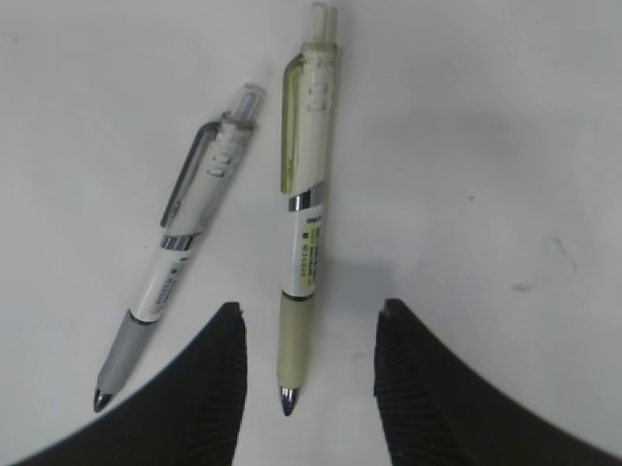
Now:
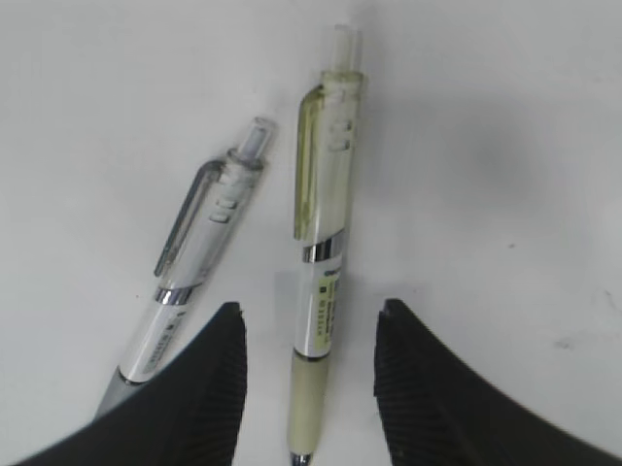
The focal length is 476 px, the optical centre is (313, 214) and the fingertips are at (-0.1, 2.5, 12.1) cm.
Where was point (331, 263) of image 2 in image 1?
[312, 211]
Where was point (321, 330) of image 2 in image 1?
[304, 272]
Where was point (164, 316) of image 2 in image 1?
[169, 261]
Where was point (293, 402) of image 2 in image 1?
[281, 338]
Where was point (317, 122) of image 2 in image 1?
[298, 86]
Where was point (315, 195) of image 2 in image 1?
[298, 151]
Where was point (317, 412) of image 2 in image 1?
[303, 349]
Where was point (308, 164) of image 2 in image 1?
[292, 124]
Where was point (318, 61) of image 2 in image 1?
[299, 34]
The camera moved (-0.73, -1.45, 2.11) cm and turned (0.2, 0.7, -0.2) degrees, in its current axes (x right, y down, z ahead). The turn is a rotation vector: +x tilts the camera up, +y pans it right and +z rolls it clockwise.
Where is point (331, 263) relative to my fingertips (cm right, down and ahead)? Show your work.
In image 1: (312, 211)
Lens distortion: small
Without the rotation = (312, 211) rotated by (-0.2, -0.7, 0.2) degrees = (306, 213)
Shift in y = 213 − 263 = -50 px
Pixels from centre = 213 − 214 = -1 px
Depth = (focal length × move down − pixels from centre × move ahead) ÷ shift = (476 × (-1.45) − (-1) × 2.11) ÷ (-50) = (-690.2 − (-2.11)) ÷ (-50) = -688.09 ÷ (-50) = 13.8 cm
Right of the camera = (x − centre x) × depth ÷ focal length = (331 − 313) × 13.8 ÷ 476 = 0.5 cm
Down from the camera = (y − centre y) × depth ÷ focal length = (263 − 214) × 13.8 ÷ 476 = 1.4 cm
From the fingertips = (right, down, depth) − fingertips = (0.5, 1.4, 13.8) − (-0.1, 2.5, 12.1) = (0.6, -1.1, 1.7) cm
Between the fingers? no
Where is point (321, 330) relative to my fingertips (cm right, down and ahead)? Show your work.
In image 1: (304, 272)
Lens distortion: small
Without the rotation = (304, 272) rotated by (-0.2, -0.7, 0.2) degrees = (298, 274)
Shift in y = 274 − 330 = -56 px
Pixels from centre = 274 − 214 = 60 px
Depth = (focal length × move down − pixels from centre × move ahead) ÷ shift = (476 × (-1.45) − 60 × 2.11) ÷ (-56) = (-690.2 − 126.6) ÷ (-56) = -816.8 ÷ (-56) = 14.6 cm
Right of the camera = (x − centre x) × depth ÷ focal length = (321 − 313) × 14.6 ÷ 476 = 0.2 cm
Down from the camera = (y − centre y) × depth ÷ focal length = (330 − 214) × 14.6 ÷ 476 = 3.6 cm
From the fingertips = (right, down, depth) − fingertips = (0.2, 3.6, 14.6) − (-0.1, 2.5, 12.1) = (0.3, 1.1, 2.5) cm
Between the fingers? no
